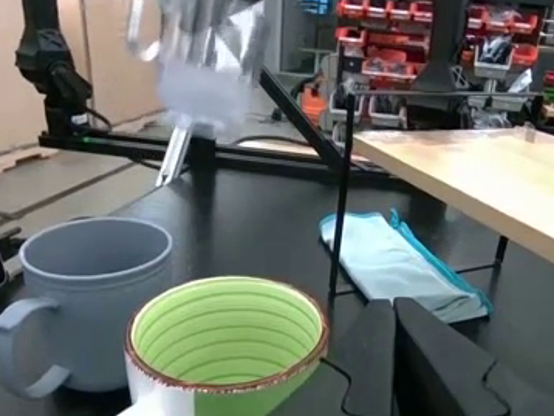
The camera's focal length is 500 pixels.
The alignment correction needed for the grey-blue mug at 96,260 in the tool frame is 7 in left and 3 in down.
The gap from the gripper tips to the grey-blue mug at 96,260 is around 12 in.
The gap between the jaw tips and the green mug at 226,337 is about 7 in.
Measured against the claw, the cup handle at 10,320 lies left.
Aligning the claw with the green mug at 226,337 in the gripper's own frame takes 3 in left and 4 in down.
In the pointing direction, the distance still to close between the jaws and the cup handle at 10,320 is 5 in.
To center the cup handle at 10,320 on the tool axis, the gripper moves 7 in left and 3 in down.
